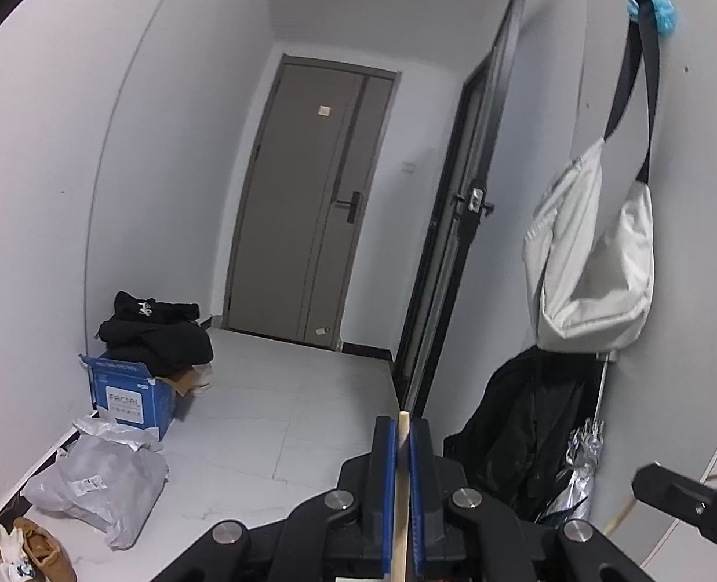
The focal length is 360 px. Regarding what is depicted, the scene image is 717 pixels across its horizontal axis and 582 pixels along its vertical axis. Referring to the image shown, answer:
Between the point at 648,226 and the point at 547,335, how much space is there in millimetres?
223

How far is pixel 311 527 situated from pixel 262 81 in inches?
104.34

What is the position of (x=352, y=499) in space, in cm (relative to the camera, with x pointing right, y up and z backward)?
(-0.2, -4.7, -7.1)

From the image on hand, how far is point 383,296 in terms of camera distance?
2431mm

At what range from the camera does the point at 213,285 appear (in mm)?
2355

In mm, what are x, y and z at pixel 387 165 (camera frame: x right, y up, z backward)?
(175, 844, -2287)

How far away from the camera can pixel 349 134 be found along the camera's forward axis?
225.4 cm

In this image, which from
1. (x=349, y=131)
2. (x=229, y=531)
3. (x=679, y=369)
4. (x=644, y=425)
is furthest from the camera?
(x=349, y=131)

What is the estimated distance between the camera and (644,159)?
14.90 inches

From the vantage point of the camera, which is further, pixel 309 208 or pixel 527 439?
pixel 309 208

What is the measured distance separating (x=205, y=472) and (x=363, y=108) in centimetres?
226.0

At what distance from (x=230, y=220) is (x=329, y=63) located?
129.4cm

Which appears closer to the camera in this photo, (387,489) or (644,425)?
(387,489)

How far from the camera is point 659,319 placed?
0.348 m

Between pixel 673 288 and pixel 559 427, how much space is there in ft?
0.826

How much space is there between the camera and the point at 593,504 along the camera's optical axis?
0.366m

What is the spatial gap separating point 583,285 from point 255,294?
224.9cm

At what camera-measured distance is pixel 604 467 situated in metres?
0.377

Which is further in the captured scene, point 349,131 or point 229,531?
point 349,131

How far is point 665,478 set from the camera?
9.8 centimetres

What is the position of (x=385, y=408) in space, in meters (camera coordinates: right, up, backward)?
(0.131, -0.596, -1.750)

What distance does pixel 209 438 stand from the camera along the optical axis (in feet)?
3.891

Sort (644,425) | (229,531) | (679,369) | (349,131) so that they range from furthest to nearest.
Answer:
1. (349,131)
2. (644,425)
3. (679,369)
4. (229,531)
